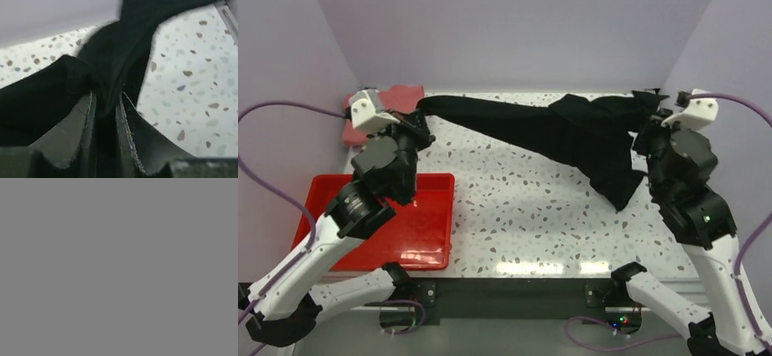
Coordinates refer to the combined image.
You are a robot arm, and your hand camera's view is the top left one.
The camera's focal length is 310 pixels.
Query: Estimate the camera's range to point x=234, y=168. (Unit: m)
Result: Around 0.034 m.
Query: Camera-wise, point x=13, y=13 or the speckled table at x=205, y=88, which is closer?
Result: The speckled table at x=205, y=88.
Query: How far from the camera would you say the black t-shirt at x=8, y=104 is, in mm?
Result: Around 180 mm.
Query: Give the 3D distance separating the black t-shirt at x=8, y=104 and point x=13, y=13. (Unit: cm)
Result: Around 60.9 cm.
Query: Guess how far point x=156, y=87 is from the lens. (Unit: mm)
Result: Around 648 mm.
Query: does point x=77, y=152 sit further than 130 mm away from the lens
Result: No.
